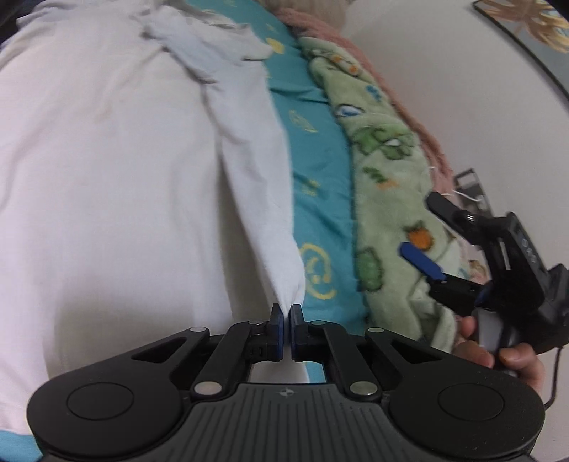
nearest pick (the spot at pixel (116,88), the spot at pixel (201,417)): the spot at pixel (201,417)
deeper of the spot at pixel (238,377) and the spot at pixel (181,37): the spot at pixel (181,37)
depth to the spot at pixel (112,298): 0.13 meters
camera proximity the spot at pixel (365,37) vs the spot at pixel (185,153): the spot at pixel (185,153)
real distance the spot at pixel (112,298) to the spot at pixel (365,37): 1.43 meters
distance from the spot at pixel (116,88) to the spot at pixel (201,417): 0.25 meters
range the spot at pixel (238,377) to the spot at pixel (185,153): 0.18 meters
